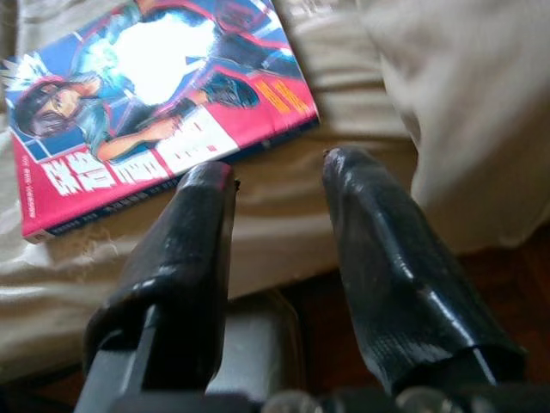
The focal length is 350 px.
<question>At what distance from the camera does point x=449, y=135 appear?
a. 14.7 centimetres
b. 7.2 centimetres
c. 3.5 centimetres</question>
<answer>a. 14.7 centimetres</answer>
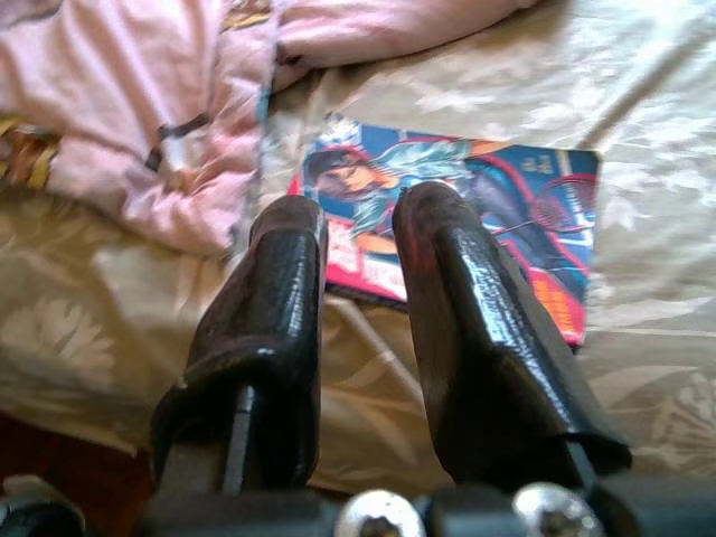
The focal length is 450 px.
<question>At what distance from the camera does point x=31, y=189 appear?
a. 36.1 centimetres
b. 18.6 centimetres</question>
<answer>a. 36.1 centimetres</answer>
